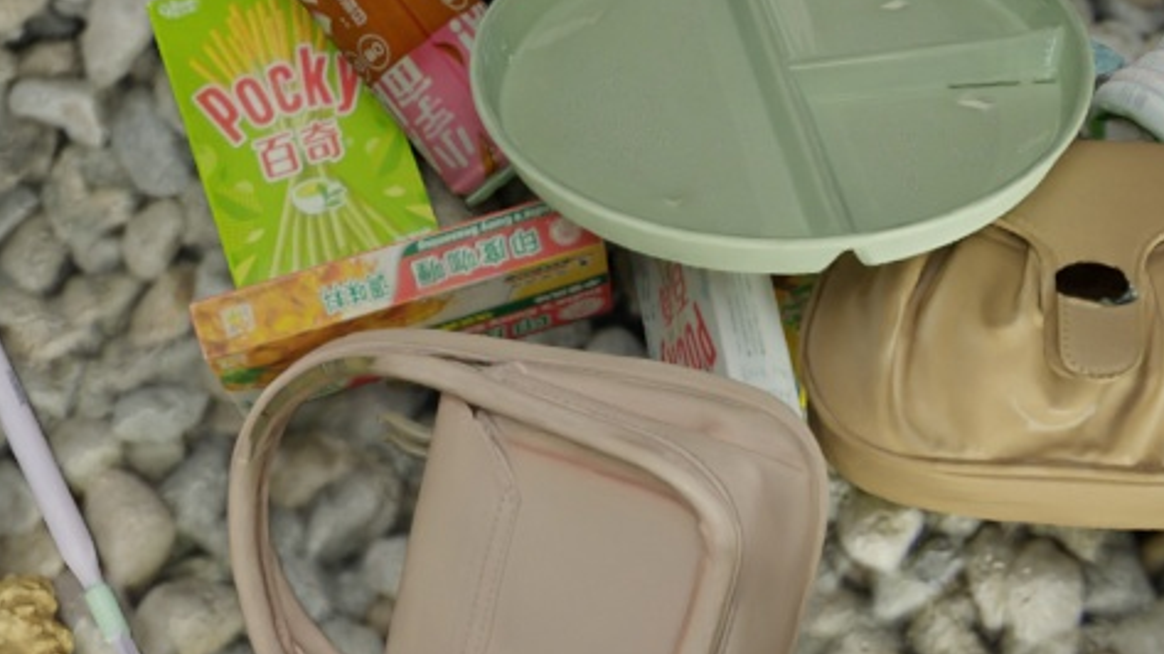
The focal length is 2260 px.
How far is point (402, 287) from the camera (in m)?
0.863
